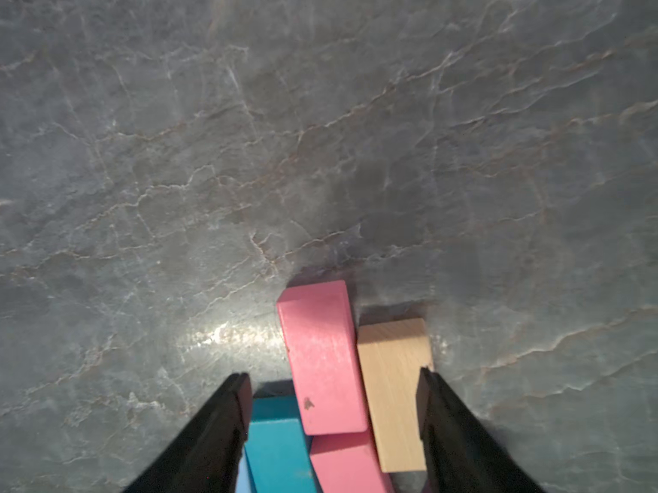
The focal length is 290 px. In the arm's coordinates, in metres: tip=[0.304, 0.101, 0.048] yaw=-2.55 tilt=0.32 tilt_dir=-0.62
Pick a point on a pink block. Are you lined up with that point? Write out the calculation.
Pink block: pixel (320, 356)
Where the gripper would land: (338, 348)
Gap right in the image ≈ -0.008 m
Gap up in the image ≈ -0.004 m
Image right, in the arm's axes = (cos(yaw), sin(yaw)) = (cos(-2.55), sin(-2.55)) = (-0.830, -0.558)
Image up, in the arm's axes = (-sin(yaw), cos(yaw)) = (0.558, -0.830)
Move = gap right · image right + gap up · image up = -0.008 · (-0.830, -0.558) + (-0.004) · (0.558, -0.830) = (0.004, 0.008) m
Goal = tip + move = (0.304, 0.101) + (0.004, 0.008) = (0.308, 0.109) m
Distance to move = √(0.004² + 0.008²) = 0.009 m
Lined up (within 0.02 m)? 0.009 < 0.02, so yes
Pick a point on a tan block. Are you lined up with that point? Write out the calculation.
Tan block: pixel (396, 388)
Where the gripper would land: (338, 348)
Gap right in the image ≈ 0.024 m
Gap up in the image ≈ -0.016 m
Image right, in the arm's axes = (cos(yaw), sin(yaw)) = (cos(-2.55), sin(-2.55)) = (-0.830, -0.558)
Image up, in the arm's axes = (-sin(yaw), cos(yaw)) = (0.558, -0.830)
Move = gap right · image right + gap up · image up = 0.024 · (-0.830, -0.558) + (-0.016) · (0.558, -0.830) = (-0.029, 0.000) m
Goal = tip + move = (0.304, 0.101) + (-0.029, 0.000) = (0.275, 0.101) m
Distance to move = √((-0.029)² + 0.000²) = 0.029 m
Lined up (within 0.02 m)? 0.029 ≥ 0.02, so no
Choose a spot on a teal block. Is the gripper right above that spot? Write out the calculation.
Teal block: pixel (277, 441)
Where the gripper would land: (338, 348)
Gap right in the image ≈ -0.029 m
Gap up in the image ≈ -0.048 m
Image right, in the arm's axes = (cos(yaw), sin(yaw)) = (cos(-2.55), sin(-2.55)) = (-0.830, -0.558)
Image up, in the arm's axes = (-sin(yaw), cos(yaw)) = (0.558, -0.830)
Move = gap right · image right + gap up · image up = -0.029 · (-0.830, -0.558) + (-0.048) · (0.558, -0.830) = (-0.003, 0.056) m
Goal = tip + move = (0.304, 0.101) + (-0.003, 0.056) = (0.301, 0.157) m
Distance to move = √((-0.003)² + 0.056²) = 0.056 m
Lined up (within 0.02 m)? 0.056 ≥ 0.02, so no
